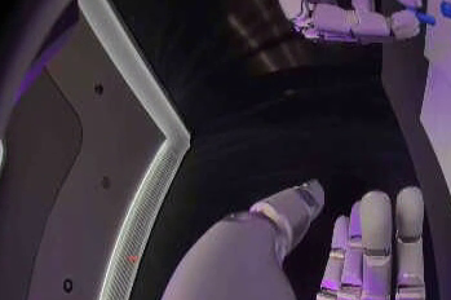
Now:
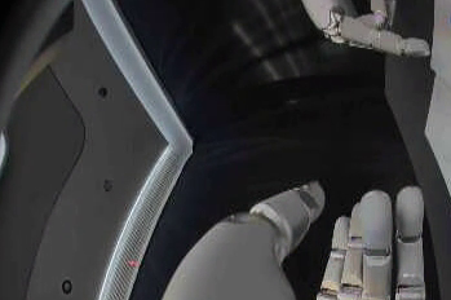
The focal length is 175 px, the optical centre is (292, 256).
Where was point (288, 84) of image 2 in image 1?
[285, 75]
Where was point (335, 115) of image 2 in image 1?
[332, 105]
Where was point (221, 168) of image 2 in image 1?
[219, 161]
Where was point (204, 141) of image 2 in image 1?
[202, 135]
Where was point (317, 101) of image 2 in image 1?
[314, 91]
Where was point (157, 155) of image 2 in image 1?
[154, 150]
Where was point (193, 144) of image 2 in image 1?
[190, 138]
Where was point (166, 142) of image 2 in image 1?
[163, 137]
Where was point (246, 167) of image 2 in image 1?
[244, 159]
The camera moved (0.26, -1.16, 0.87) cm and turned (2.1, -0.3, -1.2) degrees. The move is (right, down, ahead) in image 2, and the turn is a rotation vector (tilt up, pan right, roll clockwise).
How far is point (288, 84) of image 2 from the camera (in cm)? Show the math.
In image 1: (285, 75)
Lens distortion: small
Corrected for the turn = (285, 75) rotated by (-2.1, 0.3, 1.2) degrees = (290, 88)
Shift in y = 88 − 84 = 4 px, too small to triangulate
Depth by eye ≈ 85.0 cm
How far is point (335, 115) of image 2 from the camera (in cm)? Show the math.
In image 1: (332, 105)
Lens distortion: too large to triangulate
Depth by eye ≈ 74.2 cm
